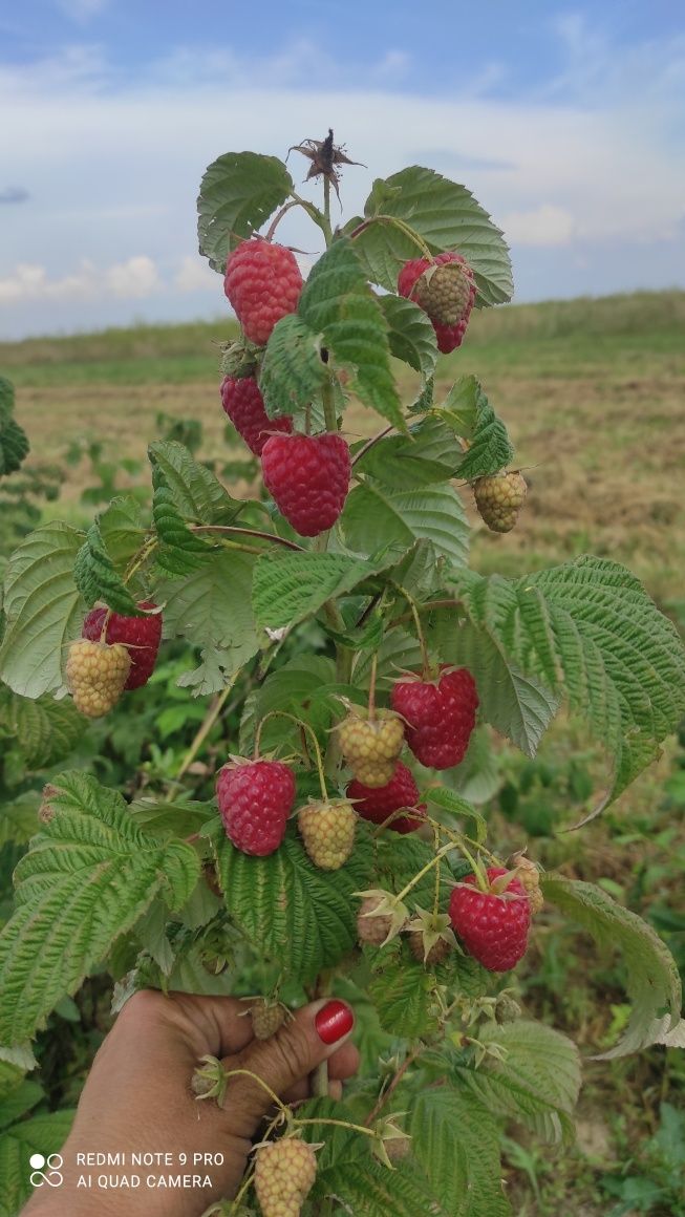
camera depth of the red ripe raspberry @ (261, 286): 378 millimeters.
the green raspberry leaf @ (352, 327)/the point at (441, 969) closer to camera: The green raspberry leaf @ (352, 327).
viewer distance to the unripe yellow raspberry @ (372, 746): 379 millimeters.
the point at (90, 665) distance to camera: 398 millimeters.
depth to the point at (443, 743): 386 millimeters.
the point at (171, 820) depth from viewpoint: 439 millimeters.
